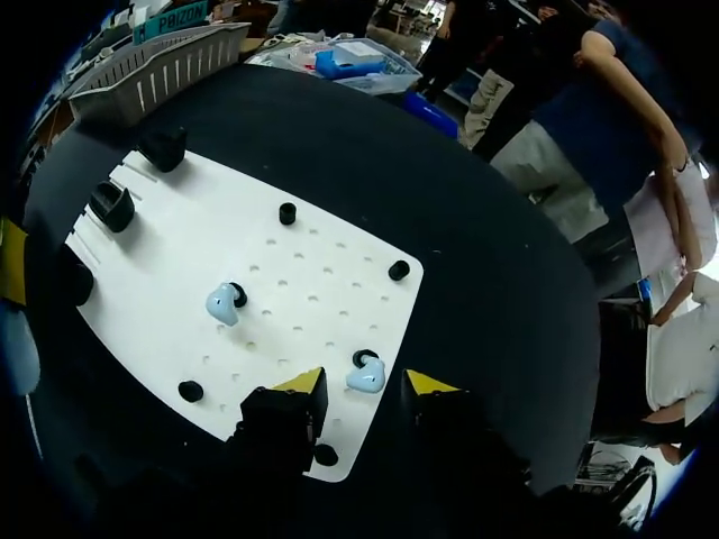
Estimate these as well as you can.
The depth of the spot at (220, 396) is 10 centimetres.
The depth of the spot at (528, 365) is 18 centimetres.
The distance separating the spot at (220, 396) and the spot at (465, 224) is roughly 24 centimetres.
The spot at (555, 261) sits 27 centimetres from the camera.
